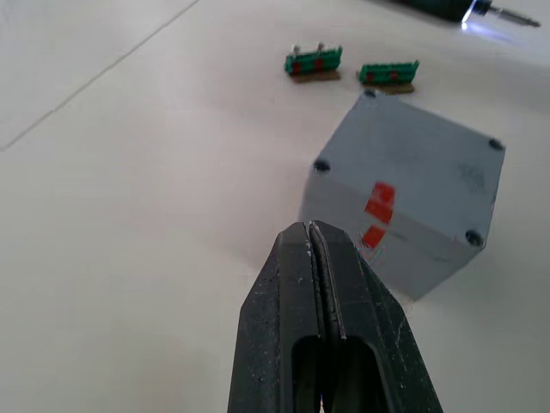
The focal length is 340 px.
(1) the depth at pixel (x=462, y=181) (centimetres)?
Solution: About 14.0 cm from the camera.
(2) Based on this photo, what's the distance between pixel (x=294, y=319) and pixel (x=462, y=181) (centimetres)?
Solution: I get 11.4 cm.
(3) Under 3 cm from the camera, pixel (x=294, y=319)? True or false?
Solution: False
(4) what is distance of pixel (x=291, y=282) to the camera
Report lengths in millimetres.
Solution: Roughly 66 mm.
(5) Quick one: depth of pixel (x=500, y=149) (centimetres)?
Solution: About 15.7 cm from the camera.
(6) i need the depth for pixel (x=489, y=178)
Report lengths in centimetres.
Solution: Depth: 14.3 cm.
